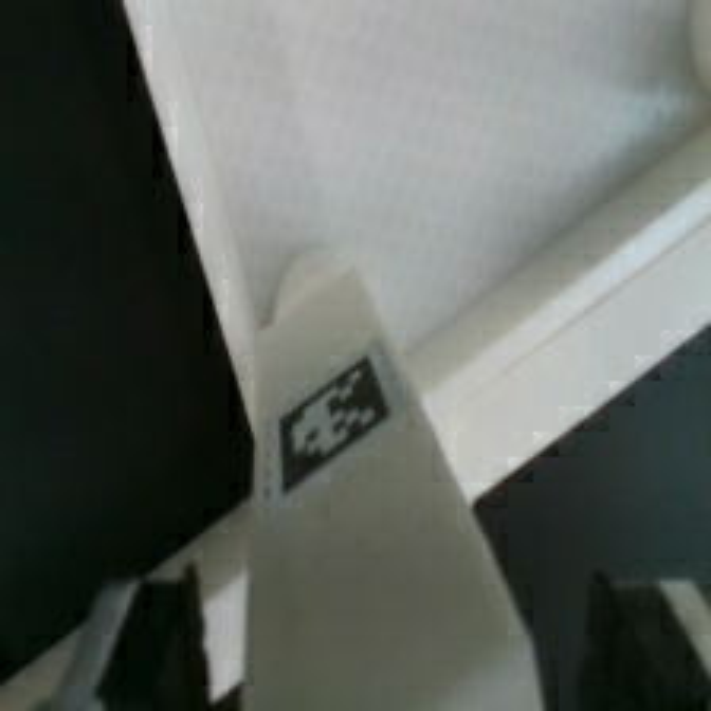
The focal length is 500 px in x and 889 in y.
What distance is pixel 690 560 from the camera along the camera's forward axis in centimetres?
22.5

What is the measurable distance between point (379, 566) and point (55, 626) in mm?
165

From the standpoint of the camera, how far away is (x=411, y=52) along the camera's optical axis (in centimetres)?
16.7

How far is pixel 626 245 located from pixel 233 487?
14.3 cm

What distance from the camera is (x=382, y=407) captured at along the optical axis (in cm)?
9.3

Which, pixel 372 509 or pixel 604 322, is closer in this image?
pixel 372 509

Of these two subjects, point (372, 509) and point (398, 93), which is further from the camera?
point (398, 93)

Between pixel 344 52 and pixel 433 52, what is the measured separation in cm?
3.0

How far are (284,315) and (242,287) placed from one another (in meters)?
0.021

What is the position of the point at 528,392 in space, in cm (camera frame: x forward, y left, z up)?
(16.7, -5.6, -0.8)

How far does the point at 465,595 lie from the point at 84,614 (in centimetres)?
17.1

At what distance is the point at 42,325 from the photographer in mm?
164

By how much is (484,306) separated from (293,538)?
117mm

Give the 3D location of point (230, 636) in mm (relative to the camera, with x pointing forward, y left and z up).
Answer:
(163, 42, -52)

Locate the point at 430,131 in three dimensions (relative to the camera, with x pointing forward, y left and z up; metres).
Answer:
(0.172, -0.024, 0.042)

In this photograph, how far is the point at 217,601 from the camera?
0.161 m

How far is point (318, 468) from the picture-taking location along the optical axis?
89 millimetres

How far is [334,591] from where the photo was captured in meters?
0.069

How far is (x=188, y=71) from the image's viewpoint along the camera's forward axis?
0.157 m

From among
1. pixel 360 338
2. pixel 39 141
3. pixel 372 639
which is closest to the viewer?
pixel 372 639

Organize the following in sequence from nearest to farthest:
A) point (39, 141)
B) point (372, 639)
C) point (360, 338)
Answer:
point (372, 639) → point (360, 338) → point (39, 141)

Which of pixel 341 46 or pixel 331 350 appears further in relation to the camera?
pixel 341 46

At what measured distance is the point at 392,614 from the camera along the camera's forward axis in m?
0.063
